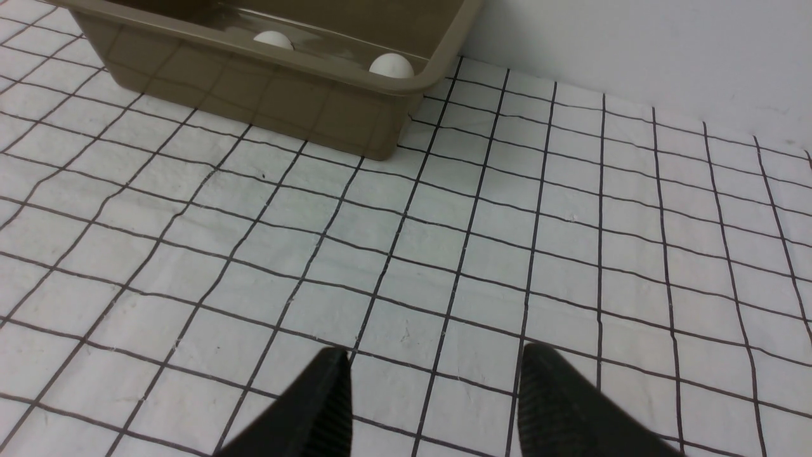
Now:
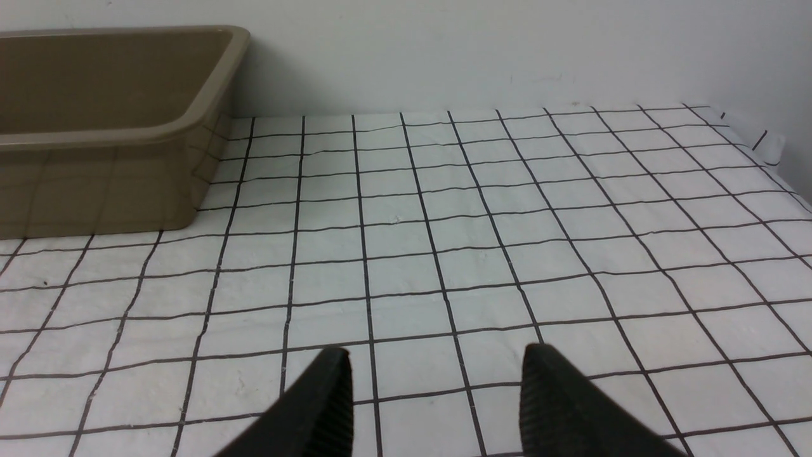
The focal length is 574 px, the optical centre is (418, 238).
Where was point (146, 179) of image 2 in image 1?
[370, 115]
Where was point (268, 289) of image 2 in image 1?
[442, 250]
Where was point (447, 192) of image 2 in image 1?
[628, 203]
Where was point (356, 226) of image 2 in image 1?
[532, 211]
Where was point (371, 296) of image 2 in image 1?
[531, 290]
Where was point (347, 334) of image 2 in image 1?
[503, 321]
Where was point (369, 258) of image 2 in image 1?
[537, 250]
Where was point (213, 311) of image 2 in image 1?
[394, 254]
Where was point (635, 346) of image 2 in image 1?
[766, 438]
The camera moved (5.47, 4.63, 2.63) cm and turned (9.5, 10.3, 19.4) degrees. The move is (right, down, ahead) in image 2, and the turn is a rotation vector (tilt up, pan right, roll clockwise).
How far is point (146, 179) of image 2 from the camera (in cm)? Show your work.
Same point in image 1: (370, 115)
Lens distortion: small
With the camera's turn undone = (370, 115) rotated by (-9.5, -10.3, -19.4) degrees = (244, 249)
Parallax in x = 244 − 146 = 98 px
Pixels from centre = 244 − 418 = -174 px
Depth = (focal length × move right − pixels from centre × move ahead) ÷ parallax = (574 × 5.47 − (-174) × 2.63) ÷ 98 = (3139.78 − (-457.62)) ÷ 98 = 3597.4 ÷ 98 = 36.7 cm
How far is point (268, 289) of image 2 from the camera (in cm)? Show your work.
Same point in image 1: (442, 250)
Lens distortion: small
With the camera's turn undone = (442, 250) rotated by (-9.5, -10.3, -19.4) degrees = (359, 354)
Parallax in x = 359 − 268 = 91 px
Pixels from centre = 359 − 418 = -59 px
Depth = (focal length × move right − pixels from centre × move ahead) ÷ parallax = (574 × 5.47 − (-59) × 2.63) ÷ 91 = (3139.78 − (-155.17)) ÷ 91 = 3294.95 ÷ 91 = 36.2 cm
